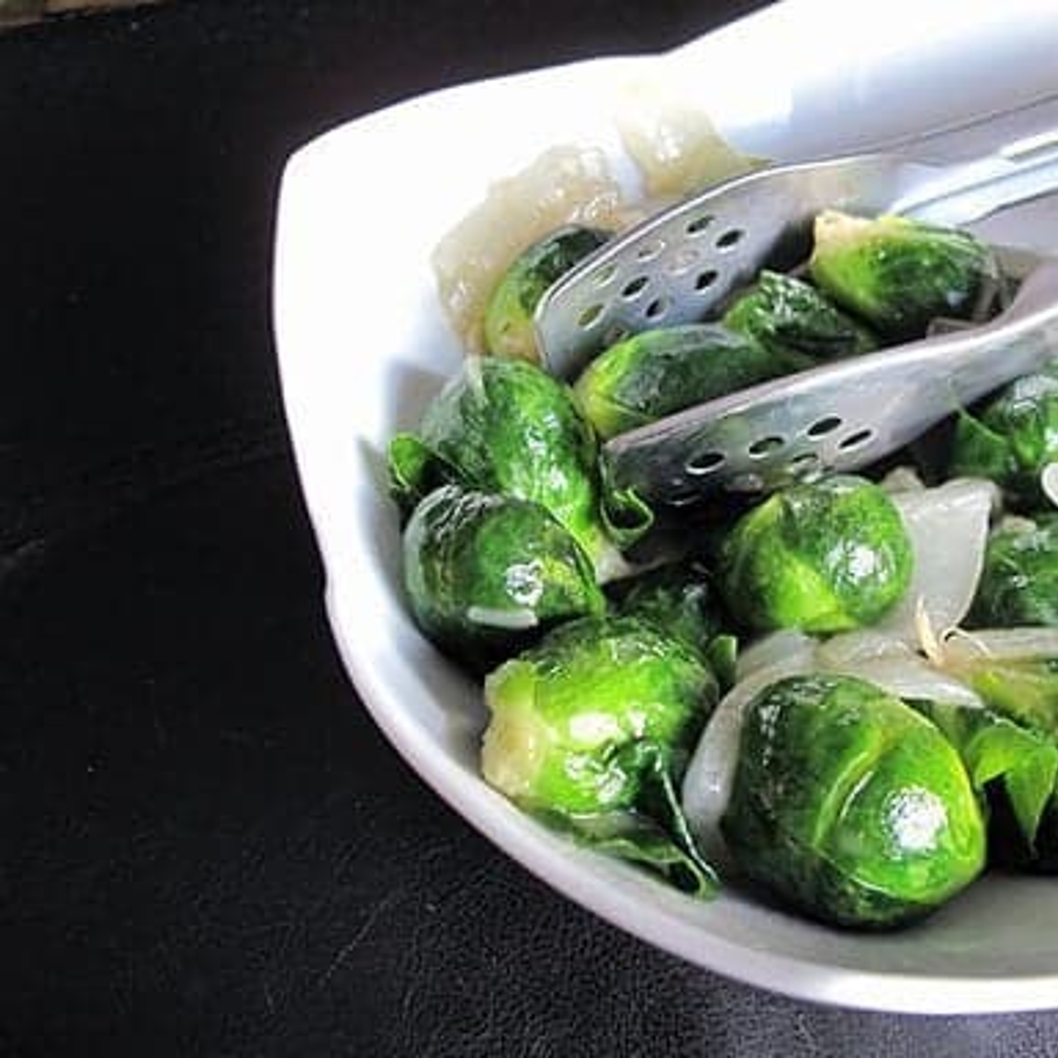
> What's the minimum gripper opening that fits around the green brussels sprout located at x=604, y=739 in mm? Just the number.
34
